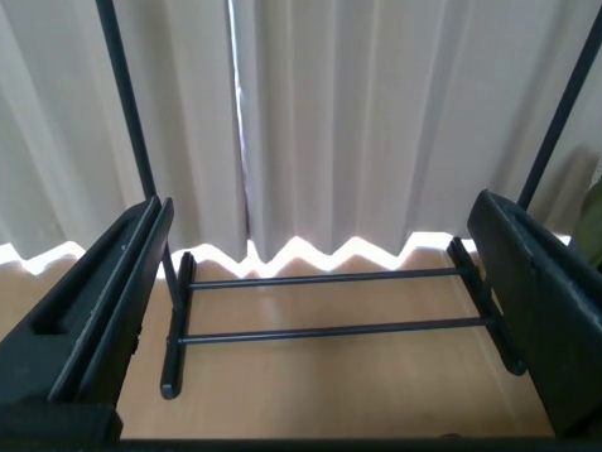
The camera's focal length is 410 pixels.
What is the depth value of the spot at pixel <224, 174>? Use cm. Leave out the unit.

96.2

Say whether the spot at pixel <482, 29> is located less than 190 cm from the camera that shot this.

Yes.

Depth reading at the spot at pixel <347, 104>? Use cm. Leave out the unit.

88.2

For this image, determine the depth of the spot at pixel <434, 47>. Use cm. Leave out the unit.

79.7

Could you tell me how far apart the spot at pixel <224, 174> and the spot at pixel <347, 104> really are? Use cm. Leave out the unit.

32.2

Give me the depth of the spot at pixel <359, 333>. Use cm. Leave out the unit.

99.0

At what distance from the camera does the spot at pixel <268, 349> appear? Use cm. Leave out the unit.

95.7

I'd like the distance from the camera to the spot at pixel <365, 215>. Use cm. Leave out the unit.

110.0

